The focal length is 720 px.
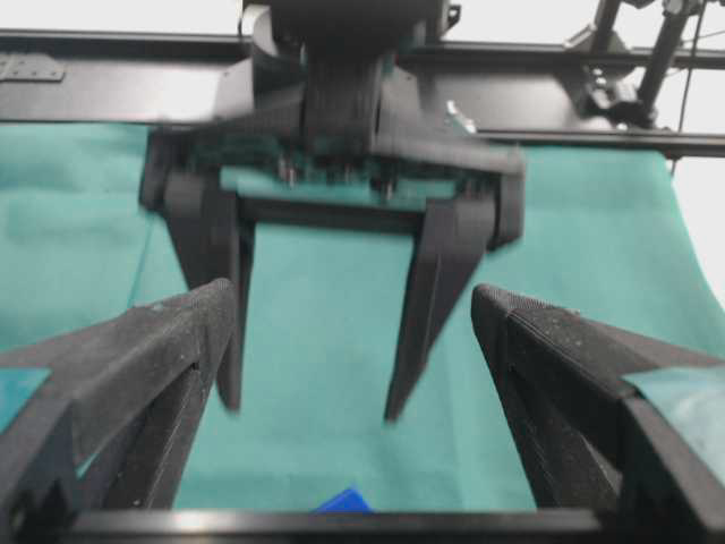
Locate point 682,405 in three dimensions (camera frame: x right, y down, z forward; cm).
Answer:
(4.2, 1.8, 9.1)

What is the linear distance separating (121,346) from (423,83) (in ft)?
2.252

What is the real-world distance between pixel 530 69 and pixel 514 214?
23.45 inches

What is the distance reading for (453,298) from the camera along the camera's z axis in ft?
0.784

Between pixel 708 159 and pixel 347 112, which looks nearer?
pixel 347 112

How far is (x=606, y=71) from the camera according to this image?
789 millimetres

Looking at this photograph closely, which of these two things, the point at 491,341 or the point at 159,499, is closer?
the point at 159,499

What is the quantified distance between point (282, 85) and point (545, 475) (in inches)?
21.40

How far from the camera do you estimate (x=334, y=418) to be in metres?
0.481

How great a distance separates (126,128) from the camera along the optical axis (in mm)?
666

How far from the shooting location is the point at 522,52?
30.95 inches

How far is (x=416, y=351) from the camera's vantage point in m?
0.242

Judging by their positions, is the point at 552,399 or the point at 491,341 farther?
the point at 491,341

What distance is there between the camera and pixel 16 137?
0.650 metres

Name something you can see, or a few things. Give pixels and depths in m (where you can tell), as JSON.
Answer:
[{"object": "black frame rail", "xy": [91, 102], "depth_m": 0.716}, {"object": "block", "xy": [343, 499]}]

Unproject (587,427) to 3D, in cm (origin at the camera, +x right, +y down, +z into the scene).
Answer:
(3.4, 2.3, 10.4)

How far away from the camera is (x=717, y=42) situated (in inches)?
32.30

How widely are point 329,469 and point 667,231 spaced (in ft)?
1.194
